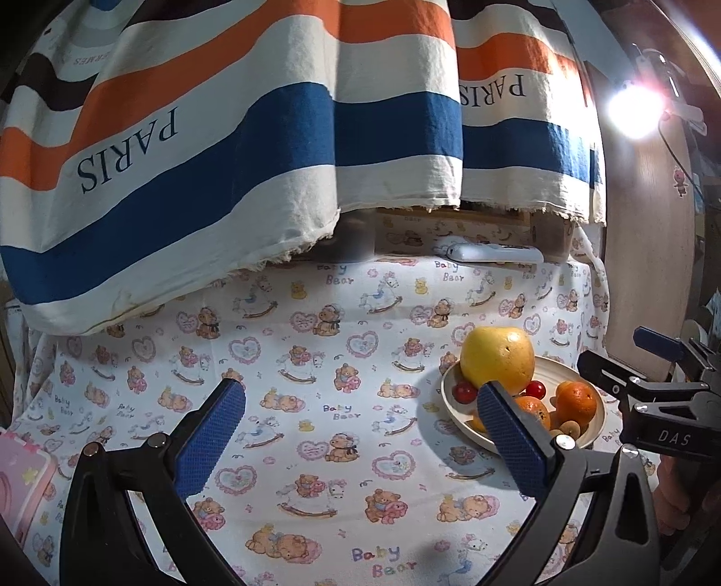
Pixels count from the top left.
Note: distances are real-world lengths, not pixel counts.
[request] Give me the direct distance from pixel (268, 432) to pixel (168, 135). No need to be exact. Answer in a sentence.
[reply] The distance is about 292 mm.
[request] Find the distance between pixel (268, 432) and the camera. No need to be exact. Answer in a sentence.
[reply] The depth is 234 mm.
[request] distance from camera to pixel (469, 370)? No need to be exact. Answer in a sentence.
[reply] I'd estimate 268 mm.
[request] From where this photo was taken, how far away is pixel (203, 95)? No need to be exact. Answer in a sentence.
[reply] That's 163 mm.
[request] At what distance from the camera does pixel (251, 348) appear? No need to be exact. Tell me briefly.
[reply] 282 mm.
